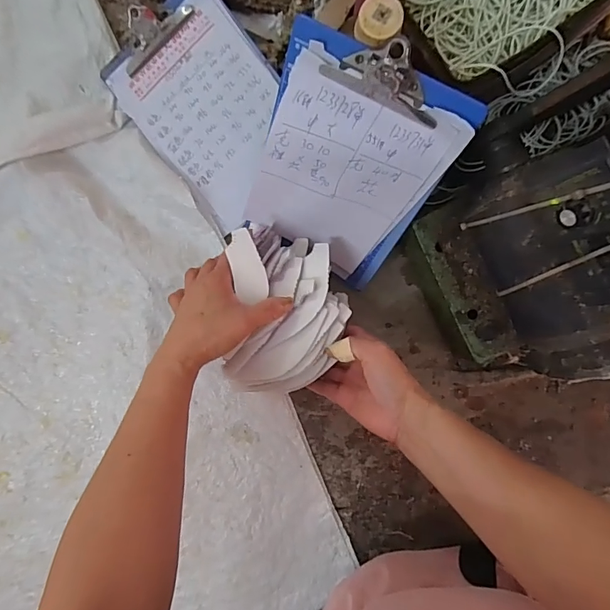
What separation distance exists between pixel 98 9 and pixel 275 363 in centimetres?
43.2

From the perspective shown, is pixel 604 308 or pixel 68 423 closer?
pixel 604 308

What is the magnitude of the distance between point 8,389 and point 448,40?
1.873ft

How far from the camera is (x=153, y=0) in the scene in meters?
0.466

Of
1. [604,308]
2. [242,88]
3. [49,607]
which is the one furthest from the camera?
[242,88]

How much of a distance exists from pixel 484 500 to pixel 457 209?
242 millimetres

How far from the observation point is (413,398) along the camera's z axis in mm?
352

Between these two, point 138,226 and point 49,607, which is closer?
point 49,607

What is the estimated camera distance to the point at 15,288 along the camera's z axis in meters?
0.468

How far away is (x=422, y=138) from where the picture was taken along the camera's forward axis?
323 mm

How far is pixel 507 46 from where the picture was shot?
35.8 centimetres

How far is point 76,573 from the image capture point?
24.1cm

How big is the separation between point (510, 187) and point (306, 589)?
45.6 centimetres

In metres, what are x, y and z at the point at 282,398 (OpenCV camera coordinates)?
(-0.026, 0.104, 0.472)

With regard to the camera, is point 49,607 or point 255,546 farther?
point 255,546

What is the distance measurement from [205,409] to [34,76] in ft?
1.356

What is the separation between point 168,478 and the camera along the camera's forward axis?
296 mm

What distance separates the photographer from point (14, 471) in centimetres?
47.3

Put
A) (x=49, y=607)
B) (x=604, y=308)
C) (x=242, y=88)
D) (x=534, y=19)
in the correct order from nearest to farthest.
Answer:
(x=49, y=607)
(x=604, y=308)
(x=534, y=19)
(x=242, y=88)

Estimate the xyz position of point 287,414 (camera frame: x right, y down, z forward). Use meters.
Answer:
(-0.020, 0.122, 0.473)

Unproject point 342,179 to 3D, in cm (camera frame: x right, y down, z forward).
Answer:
(3.1, -10.5, 36.0)

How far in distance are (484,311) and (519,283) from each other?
75 mm

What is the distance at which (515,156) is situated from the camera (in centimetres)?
33.5
